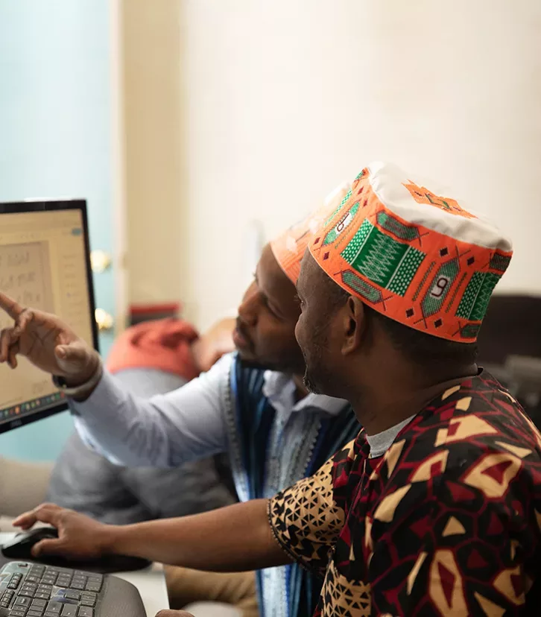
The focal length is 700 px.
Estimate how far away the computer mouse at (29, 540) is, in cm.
101.1
